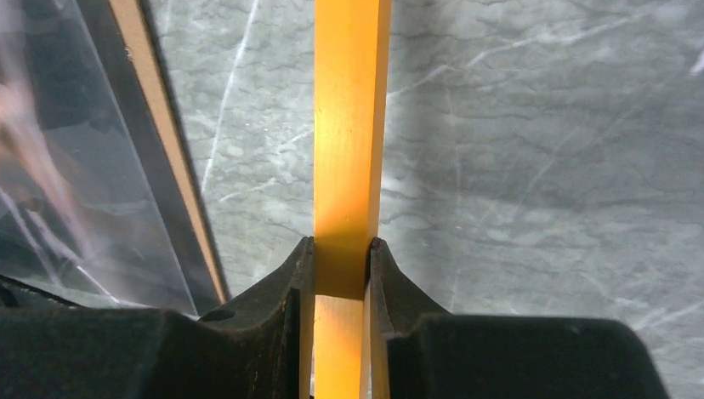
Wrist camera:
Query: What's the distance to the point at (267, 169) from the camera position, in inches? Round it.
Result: 8 in.
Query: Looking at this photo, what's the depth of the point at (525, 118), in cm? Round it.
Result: Its depth is about 14 cm.
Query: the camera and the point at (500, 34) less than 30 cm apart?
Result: yes
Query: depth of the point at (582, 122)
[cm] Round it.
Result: Close to 14 cm.
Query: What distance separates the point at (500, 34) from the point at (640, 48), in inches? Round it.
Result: ~2 in
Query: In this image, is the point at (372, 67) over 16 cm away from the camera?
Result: no
